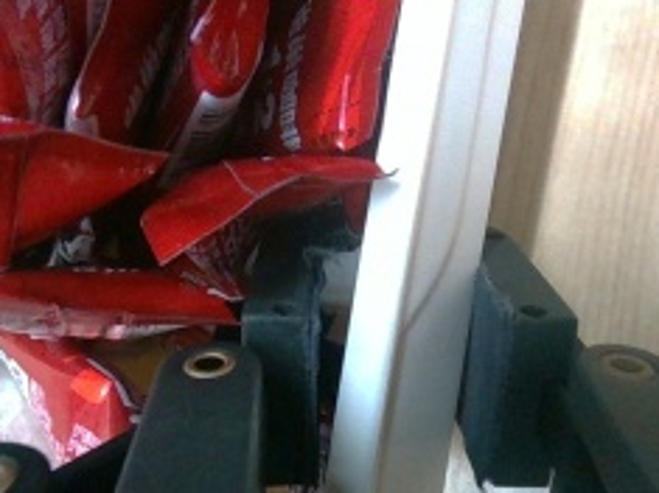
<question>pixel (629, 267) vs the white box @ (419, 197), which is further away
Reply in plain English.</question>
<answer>Between pixel (629, 267) and the white box @ (419, 197), the one lying at greater depth is pixel (629, 267).</answer>
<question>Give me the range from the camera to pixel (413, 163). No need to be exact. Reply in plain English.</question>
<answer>The photo places pixel (413, 163) at a depth of 78mm.</answer>
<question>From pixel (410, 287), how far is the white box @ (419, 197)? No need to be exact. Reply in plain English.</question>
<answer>The white box @ (419, 197) lies at a distance from pixel (410, 287) of about 12mm.</answer>
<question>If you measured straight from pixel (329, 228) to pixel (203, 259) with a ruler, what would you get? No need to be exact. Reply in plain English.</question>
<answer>From pixel (329, 228) to pixel (203, 259) it is 20mm.</answer>
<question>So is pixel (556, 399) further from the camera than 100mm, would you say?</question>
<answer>No.</answer>
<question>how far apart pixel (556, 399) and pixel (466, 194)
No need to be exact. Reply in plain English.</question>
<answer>The real-world distance between pixel (556, 399) and pixel (466, 194) is approximately 29mm.</answer>
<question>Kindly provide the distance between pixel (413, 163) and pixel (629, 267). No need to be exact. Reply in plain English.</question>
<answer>Measured point to point, pixel (413, 163) and pixel (629, 267) are 52mm apart.</answer>
